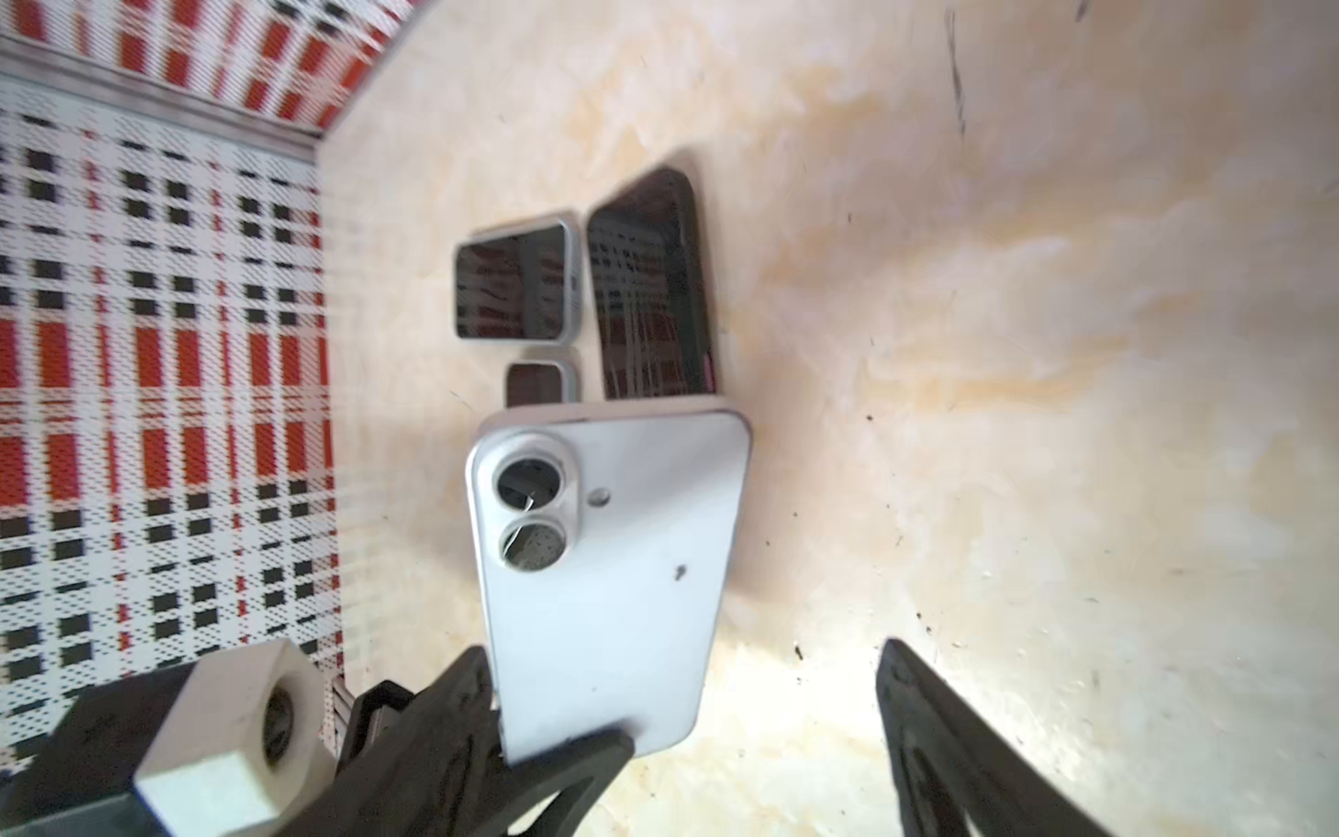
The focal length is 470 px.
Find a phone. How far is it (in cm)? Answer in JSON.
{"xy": [607, 486], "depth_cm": 11.4}
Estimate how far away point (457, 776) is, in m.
0.08
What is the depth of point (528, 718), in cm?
15.0
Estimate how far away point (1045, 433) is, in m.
0.15
